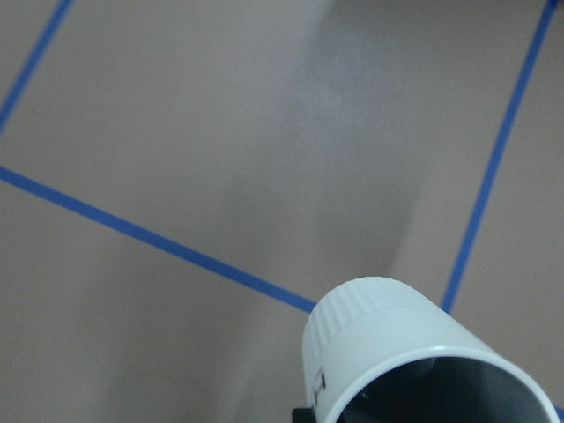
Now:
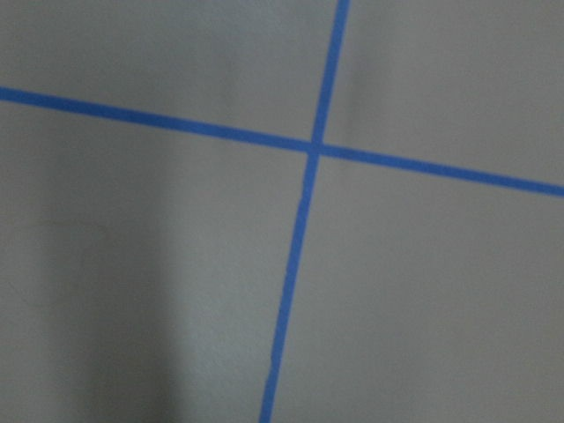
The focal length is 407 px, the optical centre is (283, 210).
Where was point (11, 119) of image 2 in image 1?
[154, 260]
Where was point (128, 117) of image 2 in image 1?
[257, 280]
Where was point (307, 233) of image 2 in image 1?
out of view
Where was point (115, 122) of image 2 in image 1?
[244, 283]
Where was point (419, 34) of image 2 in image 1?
[536, 260]
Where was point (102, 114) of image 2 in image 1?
[235, 272]
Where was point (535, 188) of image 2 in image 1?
out of view
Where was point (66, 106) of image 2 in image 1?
[206, 259]
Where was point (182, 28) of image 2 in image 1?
[325, 213]
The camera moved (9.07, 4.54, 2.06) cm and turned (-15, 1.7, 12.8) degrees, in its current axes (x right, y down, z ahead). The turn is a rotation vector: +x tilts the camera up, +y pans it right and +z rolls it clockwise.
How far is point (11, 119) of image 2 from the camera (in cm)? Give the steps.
In image 1: (154, 260)
Lens distortion: small
Without the rotation = (154, 260) rotated by (15, -1.7, -12.8) degrees = (144, 183)
Parallax in x = 144 - 11 = 133 px
Pixels from centre = 144 - 283 = -139 px
Depth = (focal length * move right - pixels from centre * move ahead) / parallax = (407 * 9.07 - (-139) * 2.06) / 133 = (3691.49 - (-286.34)) / 133 = 3977.83 / 133 = 29.9 cm
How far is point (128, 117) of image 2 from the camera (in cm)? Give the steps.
In image 1: (257, 280)
Lens distortion: small
Without the rotation = (257, 280) rotated by (15, -1.7, -12.8) degrees = (249, 179)
Parallax in x = 249 - 128 = 121 px
Pixels from centre = 249 - 283 = -34 px
Depth = (focal length * move right - pixels from centre * move ahead) / parallax = (407 * 9.07 - (-34) * 2.06) / 121 = (3691.49 - (-70.04)) / 121 = 3761.53 / 121 = 31.1 cm
